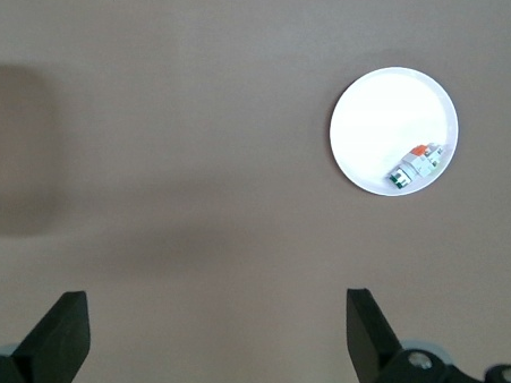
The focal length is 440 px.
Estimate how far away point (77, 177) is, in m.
0.648
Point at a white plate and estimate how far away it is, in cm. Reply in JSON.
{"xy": [395, 109], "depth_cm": 63.5}
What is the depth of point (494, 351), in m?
0.674
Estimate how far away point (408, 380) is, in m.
0.097
